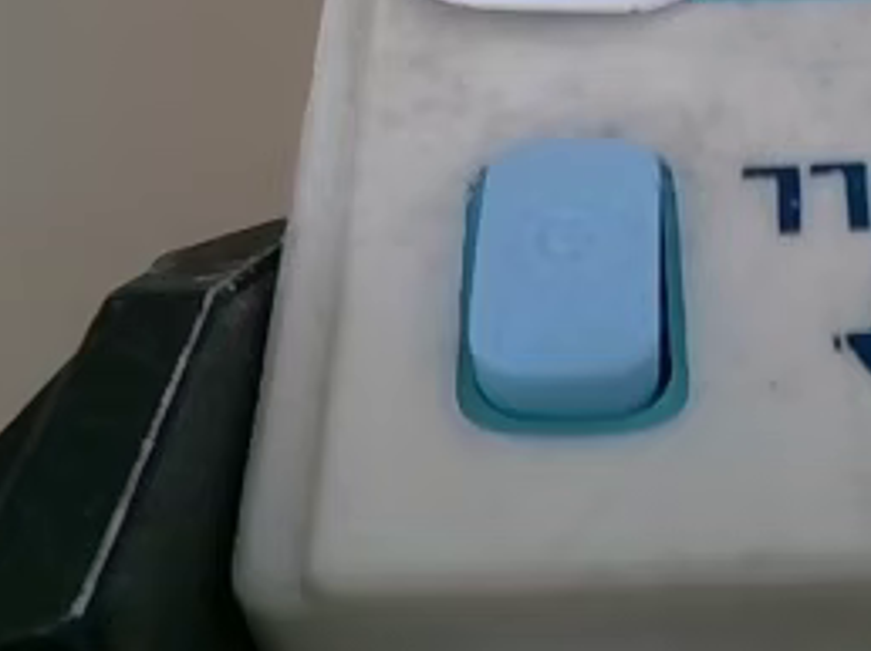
Question: Along the camera axes (x forward, y right, z down), how far is the blue switch from the camera in each direction? Give signed values in inches.
Answer: (3.2, -0.1, 0.2)

